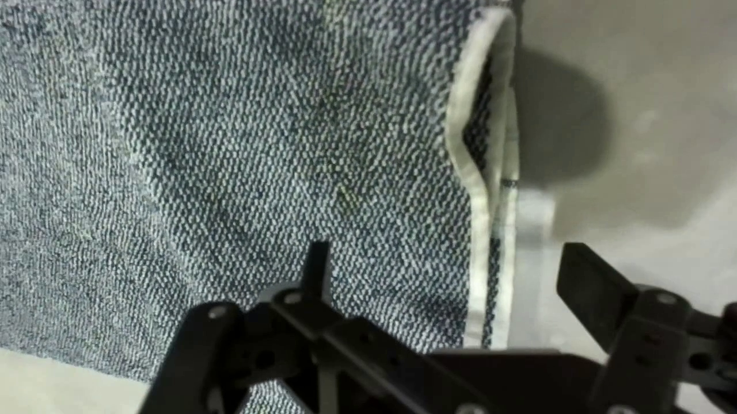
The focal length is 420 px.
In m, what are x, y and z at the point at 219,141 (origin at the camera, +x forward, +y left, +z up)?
(0.191, 0.067, 0.031)

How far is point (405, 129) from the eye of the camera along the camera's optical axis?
6.51 inches

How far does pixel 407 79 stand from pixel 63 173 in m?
0.201

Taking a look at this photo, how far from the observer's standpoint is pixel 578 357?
0.095m

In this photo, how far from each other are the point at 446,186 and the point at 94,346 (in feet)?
0.887

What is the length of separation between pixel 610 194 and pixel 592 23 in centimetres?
6.7

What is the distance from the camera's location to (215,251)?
202 millimetres

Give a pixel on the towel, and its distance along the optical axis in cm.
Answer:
(259, 144), 18.8 cm

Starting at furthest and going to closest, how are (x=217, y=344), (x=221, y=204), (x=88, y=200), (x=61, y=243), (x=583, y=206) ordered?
(x=61, y=243) > (x=88, y=200) > (x=221, y=204) > (x=583, y=206) > (x=217, y=344)

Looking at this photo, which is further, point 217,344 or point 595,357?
point 595,357

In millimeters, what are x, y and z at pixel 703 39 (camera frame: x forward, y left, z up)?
(145, -115, 58)

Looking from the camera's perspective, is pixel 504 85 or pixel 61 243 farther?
pixel 61 243

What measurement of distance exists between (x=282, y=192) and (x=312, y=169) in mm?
19

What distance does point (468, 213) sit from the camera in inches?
6.83

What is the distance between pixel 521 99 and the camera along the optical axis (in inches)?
6.59

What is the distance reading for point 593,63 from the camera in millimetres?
156

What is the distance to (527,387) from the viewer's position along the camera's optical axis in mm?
86

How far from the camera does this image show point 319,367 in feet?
0.319
